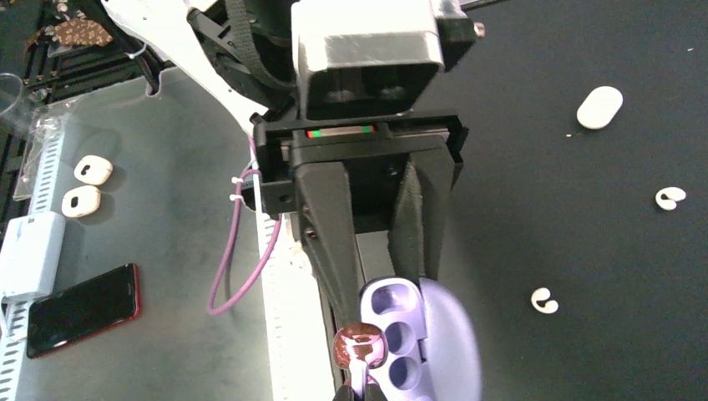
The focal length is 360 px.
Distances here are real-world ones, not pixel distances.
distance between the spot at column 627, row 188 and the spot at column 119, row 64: 853 mm
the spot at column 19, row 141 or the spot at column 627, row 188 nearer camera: the spot at column 627, row 188
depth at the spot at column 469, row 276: 426 mm
